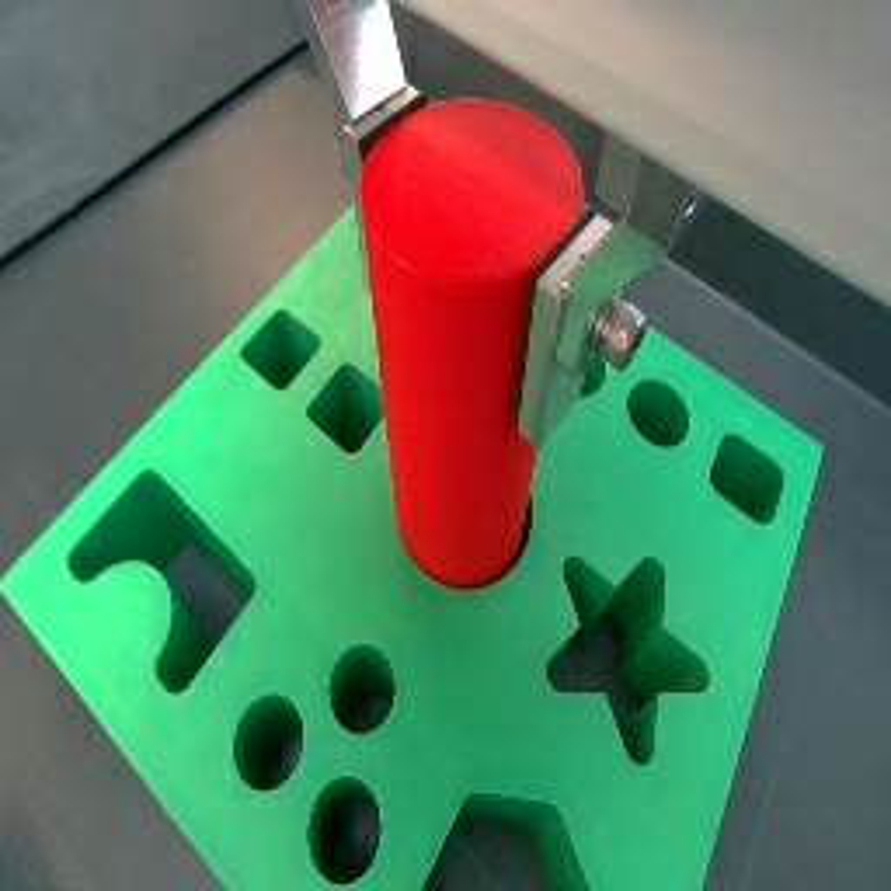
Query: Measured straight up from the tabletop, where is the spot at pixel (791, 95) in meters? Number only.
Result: 0.197
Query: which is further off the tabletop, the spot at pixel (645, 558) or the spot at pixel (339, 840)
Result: spot at pixel (645, 558)
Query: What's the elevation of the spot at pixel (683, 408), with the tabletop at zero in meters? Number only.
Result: 0.046
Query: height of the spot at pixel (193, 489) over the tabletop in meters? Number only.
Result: 0.048
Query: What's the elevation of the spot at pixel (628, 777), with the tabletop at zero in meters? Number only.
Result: 0.049
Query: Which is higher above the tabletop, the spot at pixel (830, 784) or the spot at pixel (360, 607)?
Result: spot at pixel (360, 607)
